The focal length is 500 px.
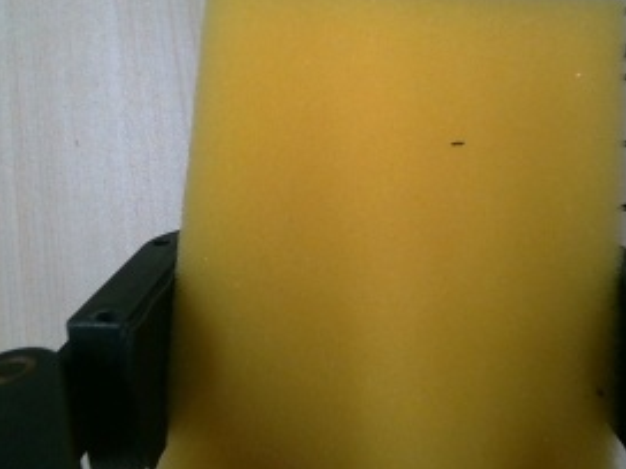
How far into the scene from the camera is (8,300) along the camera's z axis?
0.174 meters

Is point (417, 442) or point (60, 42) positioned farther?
point (60, 42)

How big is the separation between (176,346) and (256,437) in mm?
19

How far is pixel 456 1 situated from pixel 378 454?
70mm

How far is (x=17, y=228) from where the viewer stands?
0.570 ft

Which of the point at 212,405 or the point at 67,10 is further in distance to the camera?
the point at 67,10

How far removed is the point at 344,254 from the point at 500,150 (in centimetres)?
2.9

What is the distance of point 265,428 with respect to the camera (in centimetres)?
7.9

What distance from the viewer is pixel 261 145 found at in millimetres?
75

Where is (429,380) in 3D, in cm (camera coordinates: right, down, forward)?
(1.8, 2.3, 7.8)

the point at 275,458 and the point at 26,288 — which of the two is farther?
the point at 26,288

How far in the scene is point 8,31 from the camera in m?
0.173

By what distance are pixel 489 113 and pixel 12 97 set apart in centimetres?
16.7

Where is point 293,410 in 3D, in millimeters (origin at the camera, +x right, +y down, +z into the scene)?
(-3, 27, 79)

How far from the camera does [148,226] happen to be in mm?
171

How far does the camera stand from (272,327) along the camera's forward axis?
0.078 m

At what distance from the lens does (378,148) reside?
75 mm

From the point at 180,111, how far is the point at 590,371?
14.3cm

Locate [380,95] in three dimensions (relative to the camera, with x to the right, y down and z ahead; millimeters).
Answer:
(10, -21, 74)

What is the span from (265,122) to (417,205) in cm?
2.6

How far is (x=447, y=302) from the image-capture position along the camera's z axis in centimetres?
7.8
